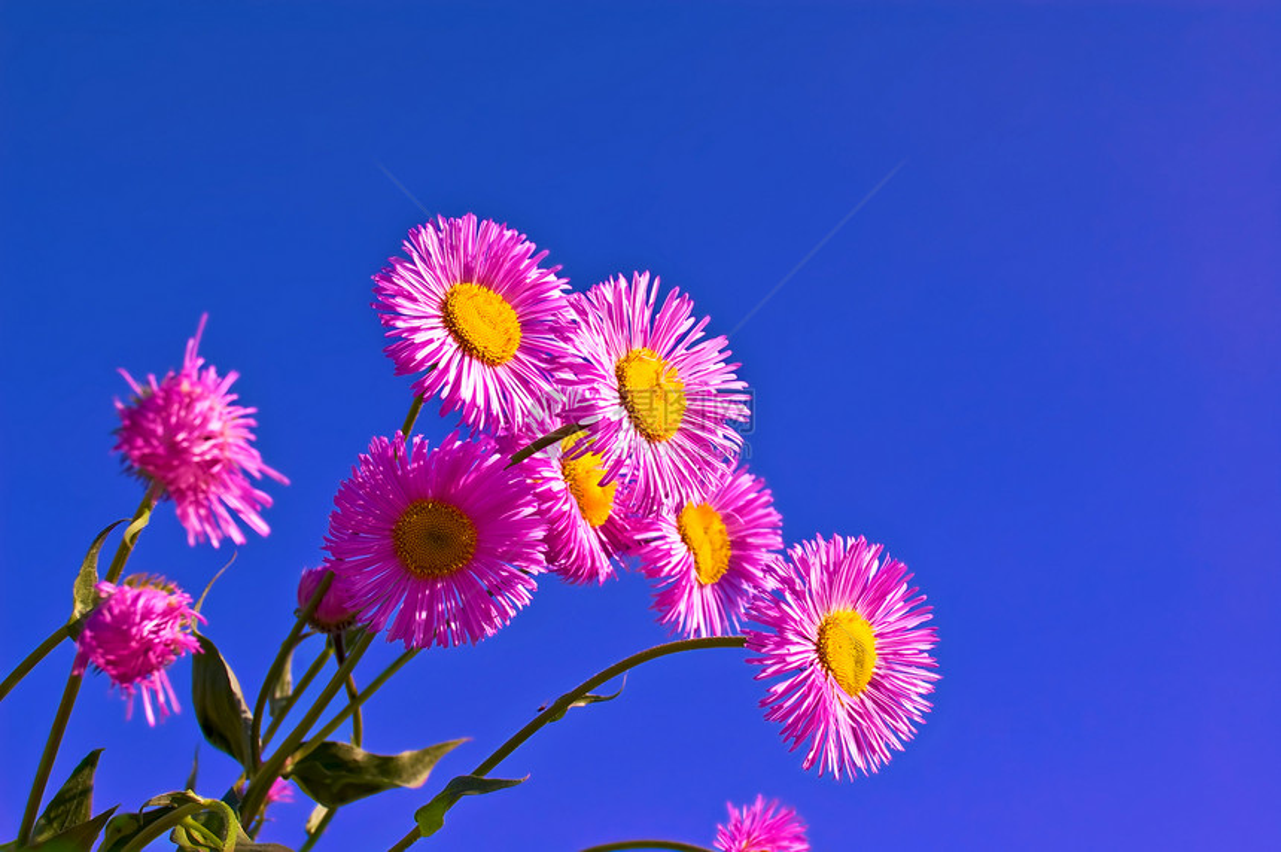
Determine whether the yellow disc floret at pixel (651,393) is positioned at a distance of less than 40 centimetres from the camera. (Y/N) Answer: Y
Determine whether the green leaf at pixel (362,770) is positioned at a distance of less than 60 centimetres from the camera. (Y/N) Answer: Y
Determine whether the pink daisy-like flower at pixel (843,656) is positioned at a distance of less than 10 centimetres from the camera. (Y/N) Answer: N
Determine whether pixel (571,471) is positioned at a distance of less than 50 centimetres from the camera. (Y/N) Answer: Y
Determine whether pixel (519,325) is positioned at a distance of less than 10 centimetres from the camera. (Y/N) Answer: N
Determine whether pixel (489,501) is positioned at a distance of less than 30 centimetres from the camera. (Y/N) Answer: Y
